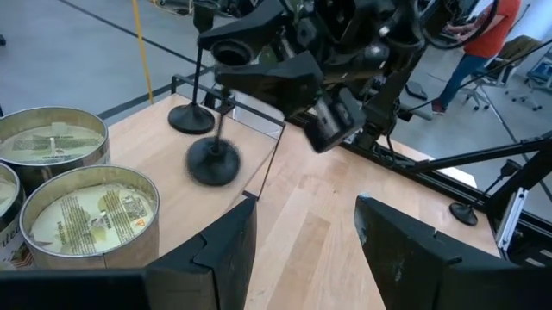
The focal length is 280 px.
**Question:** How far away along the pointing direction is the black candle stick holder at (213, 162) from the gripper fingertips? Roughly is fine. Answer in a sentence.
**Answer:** The gripper's remaining advance to be level with the black candle stick holder at (213, 162) is 9 in.

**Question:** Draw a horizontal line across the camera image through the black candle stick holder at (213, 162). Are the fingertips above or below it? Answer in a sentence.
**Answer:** In the camera image, the fingertips are below the black candle stick holder at (213, 162).

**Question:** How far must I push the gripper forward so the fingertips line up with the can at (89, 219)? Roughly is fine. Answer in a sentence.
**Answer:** Ignoring sideways offset, the can at (89, 219) is ahead of the fingertips along the gripper's pointing direction by 3 in.

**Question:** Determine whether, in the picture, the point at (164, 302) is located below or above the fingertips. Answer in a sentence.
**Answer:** The point at (164, 302) appears below the fingertips in the picture.

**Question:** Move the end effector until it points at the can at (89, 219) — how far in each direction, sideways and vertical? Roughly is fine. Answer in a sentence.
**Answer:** In the plane at right angles to the fingers, the tool must move to align with the can at (89, 219) by 6 in left and 2 in down.

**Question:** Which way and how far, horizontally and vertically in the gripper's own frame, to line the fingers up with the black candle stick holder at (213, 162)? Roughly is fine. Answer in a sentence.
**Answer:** The sideways and vertical offset from the gripper's axis to the black candle stick holder at (213, 162) is 4 in left and 3 in down.

